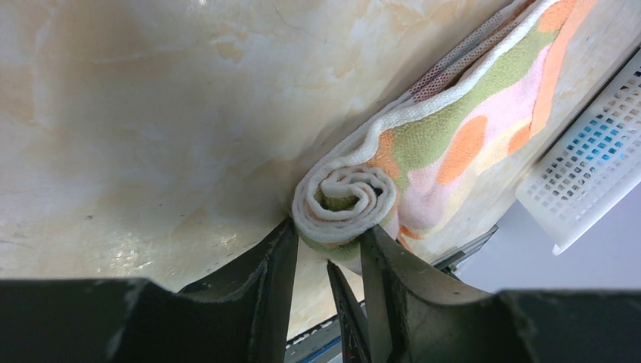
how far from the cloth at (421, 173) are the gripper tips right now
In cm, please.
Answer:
5.7
